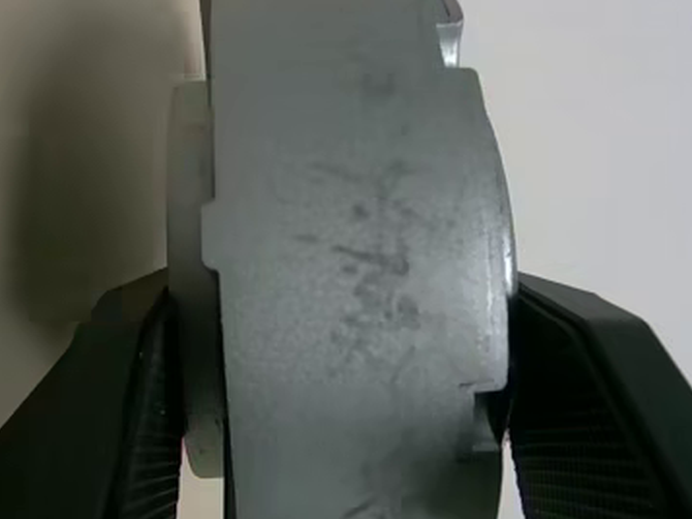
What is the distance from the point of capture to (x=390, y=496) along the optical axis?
8.1 cm

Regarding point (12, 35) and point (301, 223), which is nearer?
point (301, 223)

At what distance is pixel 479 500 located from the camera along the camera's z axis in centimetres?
8.5

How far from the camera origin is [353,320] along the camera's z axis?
0.249 feet

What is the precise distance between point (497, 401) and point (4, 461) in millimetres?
49

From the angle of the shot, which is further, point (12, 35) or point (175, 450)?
point (12, 35)

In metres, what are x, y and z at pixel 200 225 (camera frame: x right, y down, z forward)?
(-0.015, -0.004, 0.080)

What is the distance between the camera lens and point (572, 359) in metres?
0.08

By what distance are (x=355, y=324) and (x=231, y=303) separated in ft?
0.04

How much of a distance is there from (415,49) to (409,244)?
0.03m

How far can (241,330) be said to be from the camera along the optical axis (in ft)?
0.24

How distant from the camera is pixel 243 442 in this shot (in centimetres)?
7.7

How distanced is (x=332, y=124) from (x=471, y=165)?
1.5cm

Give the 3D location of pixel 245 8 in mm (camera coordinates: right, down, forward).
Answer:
(-12, -30, 89)

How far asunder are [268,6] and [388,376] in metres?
0.05

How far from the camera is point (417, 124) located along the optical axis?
8.3 cm

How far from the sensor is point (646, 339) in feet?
0.25

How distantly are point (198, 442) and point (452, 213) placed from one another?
41 millimetres

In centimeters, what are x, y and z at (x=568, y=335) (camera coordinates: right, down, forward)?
(2.2, 0.8, 7.8)

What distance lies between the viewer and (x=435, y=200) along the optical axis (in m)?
0.08
